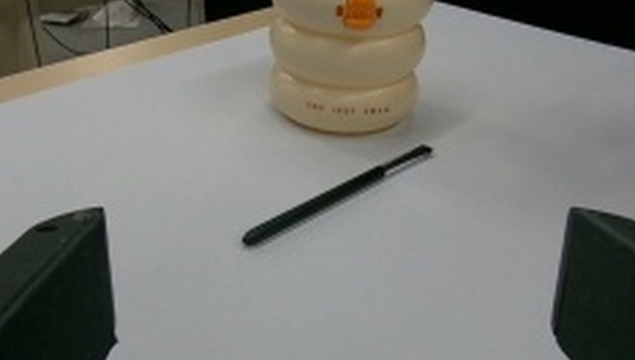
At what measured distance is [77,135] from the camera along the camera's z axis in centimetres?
37.2

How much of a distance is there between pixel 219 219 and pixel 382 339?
10.9cm

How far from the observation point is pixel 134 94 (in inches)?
16.86

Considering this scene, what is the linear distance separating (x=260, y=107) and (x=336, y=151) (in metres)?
0.078

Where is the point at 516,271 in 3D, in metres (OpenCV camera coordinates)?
(0.094, 0.044, 0.286)

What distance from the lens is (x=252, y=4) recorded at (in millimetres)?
1331

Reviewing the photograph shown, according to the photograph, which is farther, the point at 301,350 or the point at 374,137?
the point at 374,137

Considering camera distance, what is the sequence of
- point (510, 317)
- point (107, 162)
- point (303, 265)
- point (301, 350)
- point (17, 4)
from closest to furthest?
point (301, 350), point (510, 317), point (303, 265), point (107, 162), point (17, 4)

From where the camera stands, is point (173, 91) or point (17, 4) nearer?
point (173, 91)

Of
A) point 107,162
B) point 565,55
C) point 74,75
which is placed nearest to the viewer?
point 107,162

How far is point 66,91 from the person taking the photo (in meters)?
0.427

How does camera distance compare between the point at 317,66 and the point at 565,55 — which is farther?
the point at 565,55

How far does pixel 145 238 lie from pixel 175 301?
0.159ft

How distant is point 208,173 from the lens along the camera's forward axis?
34.2cm

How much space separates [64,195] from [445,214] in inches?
8.15

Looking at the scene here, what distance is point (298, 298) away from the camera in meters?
0.259

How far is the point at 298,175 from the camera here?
346 millimetres

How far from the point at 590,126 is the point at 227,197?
26.8cm

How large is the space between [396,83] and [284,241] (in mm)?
144

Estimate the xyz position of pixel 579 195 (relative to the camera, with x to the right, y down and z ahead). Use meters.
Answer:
(0.150, 0.009, 0.349)

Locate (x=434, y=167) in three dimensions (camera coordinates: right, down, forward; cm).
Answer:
(7.1, -0.7, 36.5)

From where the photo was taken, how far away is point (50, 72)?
0.507 meters

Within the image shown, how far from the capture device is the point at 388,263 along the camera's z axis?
284 millimetres
